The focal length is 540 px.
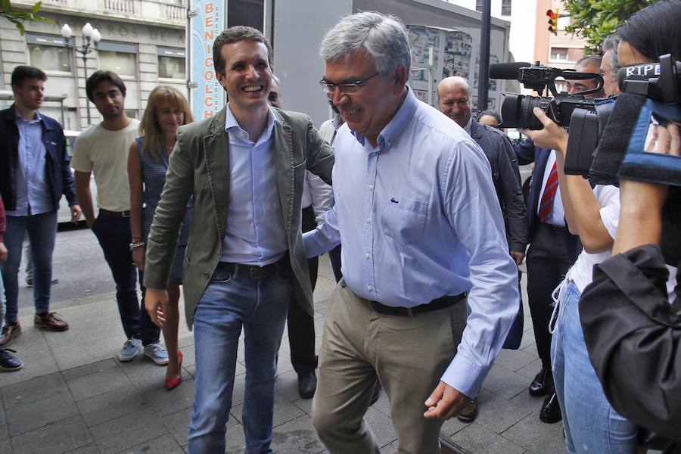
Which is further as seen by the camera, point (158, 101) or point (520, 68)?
point (158, 101)

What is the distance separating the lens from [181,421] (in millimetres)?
3189

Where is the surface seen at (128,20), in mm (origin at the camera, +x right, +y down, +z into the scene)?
(-9820, -9540, 25156)

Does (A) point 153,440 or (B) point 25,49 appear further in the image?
(B) point 25,49

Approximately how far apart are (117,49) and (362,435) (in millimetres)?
27155

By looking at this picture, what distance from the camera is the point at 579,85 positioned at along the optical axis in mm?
3326

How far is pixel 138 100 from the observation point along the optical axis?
26641mm

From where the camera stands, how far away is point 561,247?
3.30 meters

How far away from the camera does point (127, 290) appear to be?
401cm

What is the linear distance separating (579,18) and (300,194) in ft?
27.3

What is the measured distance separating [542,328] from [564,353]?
1.70 meters

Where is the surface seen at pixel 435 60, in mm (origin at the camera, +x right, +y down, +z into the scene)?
(1498, -2620, 8578)

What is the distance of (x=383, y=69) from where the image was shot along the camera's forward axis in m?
1.87

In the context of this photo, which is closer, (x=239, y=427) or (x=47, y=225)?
(x=239, y=427)

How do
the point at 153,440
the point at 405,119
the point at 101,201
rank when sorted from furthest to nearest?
the point at 101,201
the point at 153,440
the point at 405,119

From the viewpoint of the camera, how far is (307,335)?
3617 mm

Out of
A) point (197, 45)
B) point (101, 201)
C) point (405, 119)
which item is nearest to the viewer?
point (405, 119)

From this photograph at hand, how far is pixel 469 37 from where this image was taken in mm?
9555

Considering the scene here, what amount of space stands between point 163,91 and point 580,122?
2834 millimetres

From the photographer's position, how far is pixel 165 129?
3.42 meters

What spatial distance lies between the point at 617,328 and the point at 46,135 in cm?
471

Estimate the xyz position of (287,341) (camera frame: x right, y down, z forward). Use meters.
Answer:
(-0.43, 0.93, 4.43)

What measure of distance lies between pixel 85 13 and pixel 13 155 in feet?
76.2
